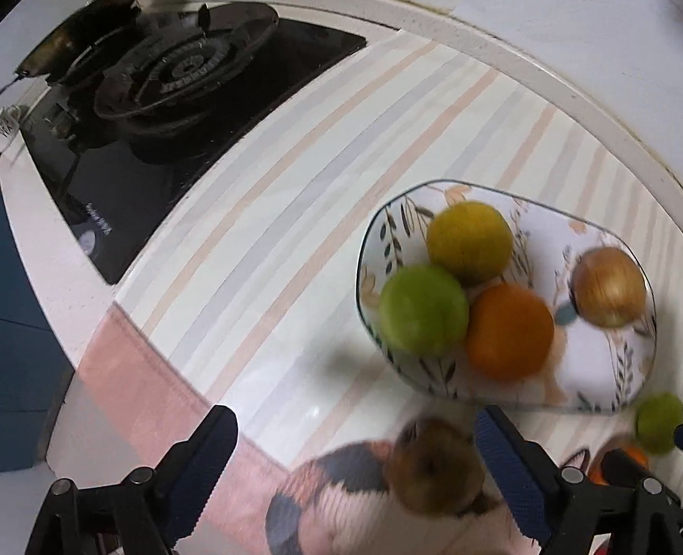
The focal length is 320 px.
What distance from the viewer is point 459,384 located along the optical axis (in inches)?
7.56

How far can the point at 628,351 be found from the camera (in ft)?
0.641

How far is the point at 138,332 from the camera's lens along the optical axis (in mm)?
237

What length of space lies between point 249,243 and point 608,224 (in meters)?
0.351

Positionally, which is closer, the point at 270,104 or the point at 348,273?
the point at 348,273

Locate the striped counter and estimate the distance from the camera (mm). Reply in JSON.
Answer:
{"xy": [274, 255], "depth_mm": 249}

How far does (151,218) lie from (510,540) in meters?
0.431

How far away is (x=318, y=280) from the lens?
0.241 meters

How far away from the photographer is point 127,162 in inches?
11.50

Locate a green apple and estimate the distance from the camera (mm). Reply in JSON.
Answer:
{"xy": [423, 310], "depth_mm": 171}

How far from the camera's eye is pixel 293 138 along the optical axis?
28.4 centimetres

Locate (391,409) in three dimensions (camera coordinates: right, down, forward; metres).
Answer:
(0.035, 0.092, 0.211)

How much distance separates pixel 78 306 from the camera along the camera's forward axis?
9.82 inches

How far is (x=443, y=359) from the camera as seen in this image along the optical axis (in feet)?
0.683

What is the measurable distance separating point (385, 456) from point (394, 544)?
0.251 ft

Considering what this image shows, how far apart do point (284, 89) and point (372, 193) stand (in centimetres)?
16.9

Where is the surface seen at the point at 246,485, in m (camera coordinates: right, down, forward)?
(-0.074, 0.154, 0.198)

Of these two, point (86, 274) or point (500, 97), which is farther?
point (500, 97)

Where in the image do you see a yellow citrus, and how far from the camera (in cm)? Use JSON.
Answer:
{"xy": [470, 242], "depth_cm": 18.4}
